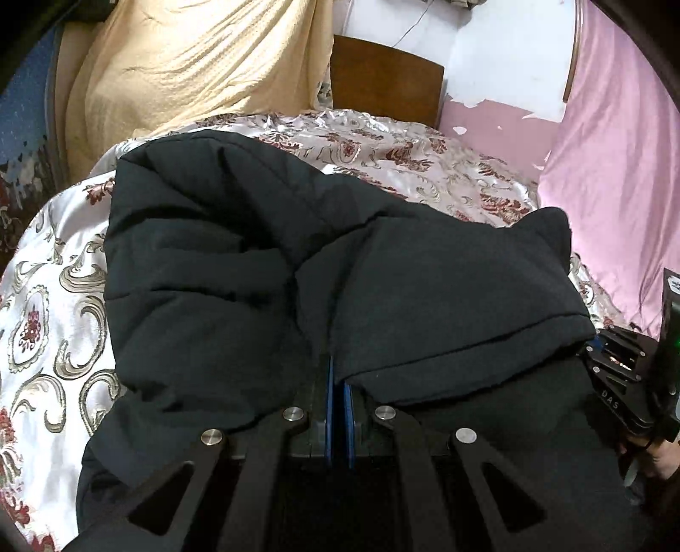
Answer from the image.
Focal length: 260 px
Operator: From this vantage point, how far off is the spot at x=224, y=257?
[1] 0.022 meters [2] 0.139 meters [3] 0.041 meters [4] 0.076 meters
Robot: 2
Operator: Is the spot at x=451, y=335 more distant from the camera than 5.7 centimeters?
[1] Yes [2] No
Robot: 1
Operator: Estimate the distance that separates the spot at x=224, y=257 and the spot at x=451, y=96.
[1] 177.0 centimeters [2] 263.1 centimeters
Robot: 1
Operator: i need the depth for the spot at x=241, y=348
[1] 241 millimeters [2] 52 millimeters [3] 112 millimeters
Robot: 3
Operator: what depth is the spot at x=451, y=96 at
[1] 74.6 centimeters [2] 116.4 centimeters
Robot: 2
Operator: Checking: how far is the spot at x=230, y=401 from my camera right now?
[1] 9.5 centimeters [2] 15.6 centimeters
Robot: 1
